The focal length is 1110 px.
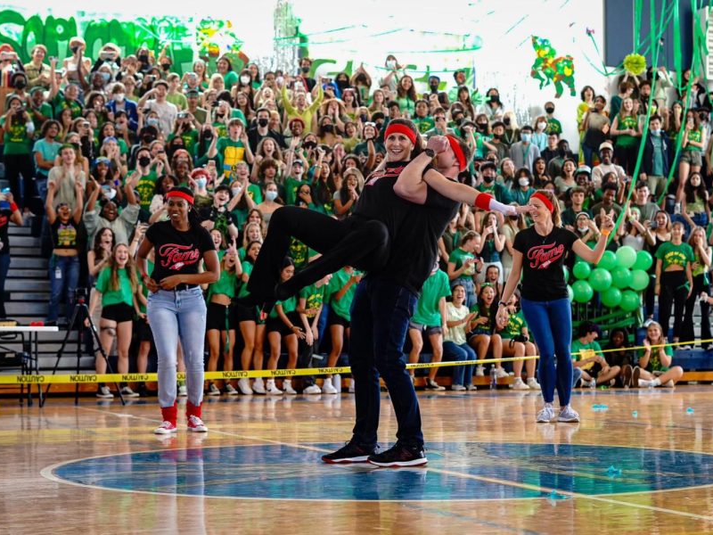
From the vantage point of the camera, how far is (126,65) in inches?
702

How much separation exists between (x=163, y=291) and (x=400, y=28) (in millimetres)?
16027

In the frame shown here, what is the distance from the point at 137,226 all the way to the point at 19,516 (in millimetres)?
10251

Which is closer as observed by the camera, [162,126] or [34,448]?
[34,448]

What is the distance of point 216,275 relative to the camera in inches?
323

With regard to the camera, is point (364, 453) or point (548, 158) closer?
point (364, 453)

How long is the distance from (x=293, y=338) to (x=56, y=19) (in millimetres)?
9522

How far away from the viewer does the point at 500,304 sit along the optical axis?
9.42m

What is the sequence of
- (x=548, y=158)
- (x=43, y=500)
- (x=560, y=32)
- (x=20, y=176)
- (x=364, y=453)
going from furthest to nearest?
(x=560, y=32) > (x=548, y=158) > (x=20, y=176) > (x=364, y=453) > (x=43, y=500)

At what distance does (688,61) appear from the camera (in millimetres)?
26107

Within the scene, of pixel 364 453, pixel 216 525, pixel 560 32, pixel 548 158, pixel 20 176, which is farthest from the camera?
pixel 560 32

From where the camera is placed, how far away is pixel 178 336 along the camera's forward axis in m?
8.62

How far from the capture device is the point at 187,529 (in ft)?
13.4

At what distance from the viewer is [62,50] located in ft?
68.3

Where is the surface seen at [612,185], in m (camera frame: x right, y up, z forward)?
(4.08, 1.31, 17.60)

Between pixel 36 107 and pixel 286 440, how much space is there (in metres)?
10.3

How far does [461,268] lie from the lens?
16.0 m

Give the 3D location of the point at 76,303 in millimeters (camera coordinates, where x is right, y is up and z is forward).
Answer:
(-3477, -448, 13787)

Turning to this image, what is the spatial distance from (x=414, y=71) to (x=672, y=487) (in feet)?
61.0

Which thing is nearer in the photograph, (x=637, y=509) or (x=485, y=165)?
(x=637, y=509)

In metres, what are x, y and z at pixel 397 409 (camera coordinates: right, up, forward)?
(0.23, -0.79, 6.16)

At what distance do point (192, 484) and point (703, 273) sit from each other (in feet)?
44.8

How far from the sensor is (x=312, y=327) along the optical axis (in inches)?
591
